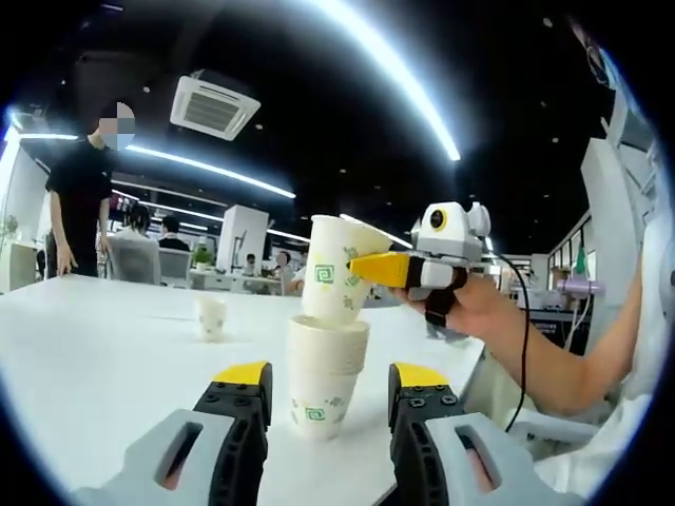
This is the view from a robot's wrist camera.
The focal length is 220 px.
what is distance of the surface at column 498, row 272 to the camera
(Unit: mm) 4798 millimeters.
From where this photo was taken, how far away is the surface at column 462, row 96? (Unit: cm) 142.7 centimeters.
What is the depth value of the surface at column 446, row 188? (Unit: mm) 3299 millimeters.
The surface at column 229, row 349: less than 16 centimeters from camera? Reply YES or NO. NO.
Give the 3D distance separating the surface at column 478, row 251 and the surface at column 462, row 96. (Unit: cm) 225.8 centimeters.
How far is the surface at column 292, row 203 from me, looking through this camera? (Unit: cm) 472.8 centimeters.
